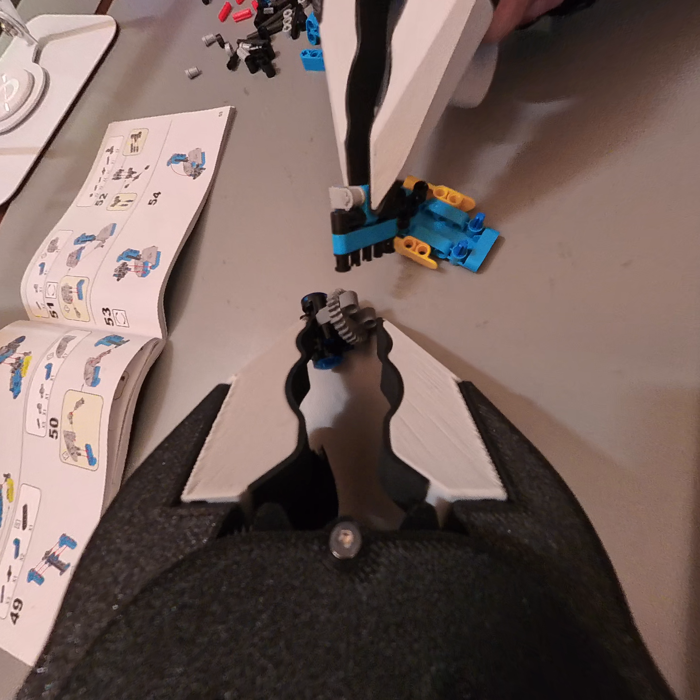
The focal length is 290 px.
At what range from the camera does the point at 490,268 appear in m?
0.149

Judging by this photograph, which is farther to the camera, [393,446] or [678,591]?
[678,591]

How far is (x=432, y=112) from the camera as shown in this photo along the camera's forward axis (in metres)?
0.099

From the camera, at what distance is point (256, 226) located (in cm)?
19.2

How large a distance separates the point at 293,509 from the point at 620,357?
0.164 meters

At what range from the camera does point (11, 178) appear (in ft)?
0.882

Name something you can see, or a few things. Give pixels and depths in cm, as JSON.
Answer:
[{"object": "open instruction booklet", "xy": [113, 227], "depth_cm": 21.2}, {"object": "blue beam", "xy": [360, 238], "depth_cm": 12.6}]

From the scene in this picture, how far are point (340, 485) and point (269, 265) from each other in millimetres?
133

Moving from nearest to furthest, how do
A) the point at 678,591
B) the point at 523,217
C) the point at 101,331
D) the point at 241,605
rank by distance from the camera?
1. the point at 241,605
2. the point at 678,591
3. the point at 523,217
4. the point at 101,331

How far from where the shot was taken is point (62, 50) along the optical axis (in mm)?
300

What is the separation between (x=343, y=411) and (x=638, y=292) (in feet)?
0.476

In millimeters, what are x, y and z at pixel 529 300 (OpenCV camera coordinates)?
(87, -24, 141)

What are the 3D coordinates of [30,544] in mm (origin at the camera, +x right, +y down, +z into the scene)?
(-186, 113, 171)

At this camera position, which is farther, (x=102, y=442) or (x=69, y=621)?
(x=102, y=442)

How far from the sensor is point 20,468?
0.180 metres

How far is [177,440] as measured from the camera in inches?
2.92

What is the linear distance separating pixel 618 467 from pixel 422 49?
165 millimetres

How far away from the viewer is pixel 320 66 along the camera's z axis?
20.7 cm
